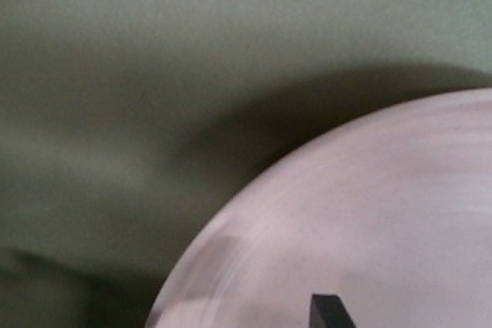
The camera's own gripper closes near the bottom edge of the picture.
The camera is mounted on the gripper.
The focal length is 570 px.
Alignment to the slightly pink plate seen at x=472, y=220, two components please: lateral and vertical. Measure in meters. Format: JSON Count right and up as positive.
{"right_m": 0.098, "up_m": 0.029}
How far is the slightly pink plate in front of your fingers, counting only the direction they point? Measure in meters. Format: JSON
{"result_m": 0.006}
